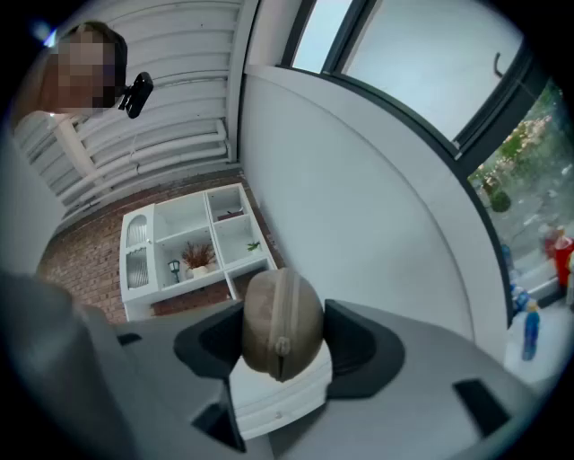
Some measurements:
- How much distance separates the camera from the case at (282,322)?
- 0.075 m
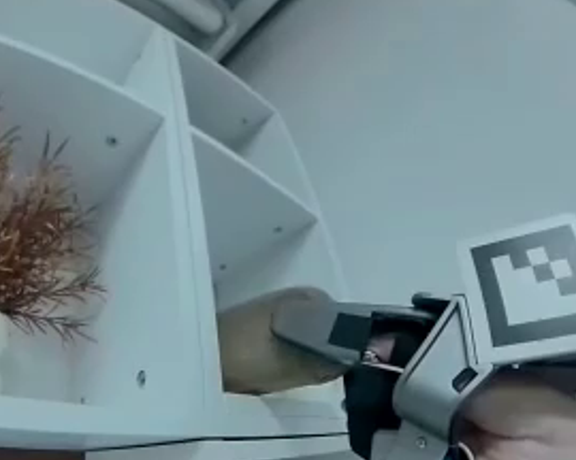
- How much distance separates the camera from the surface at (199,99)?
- 0.660 m
